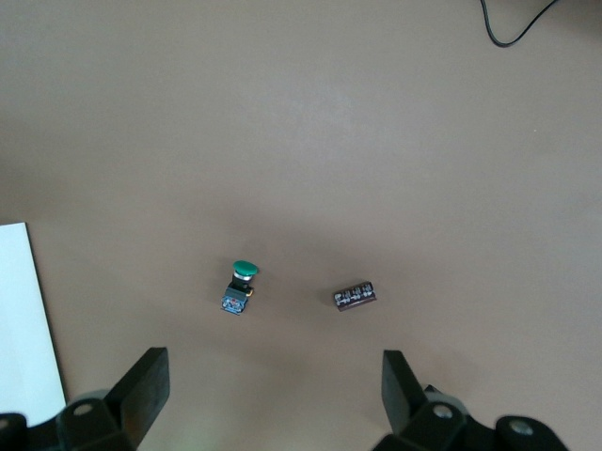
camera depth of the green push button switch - 22.0 inches
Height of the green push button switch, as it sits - 1.3 inches
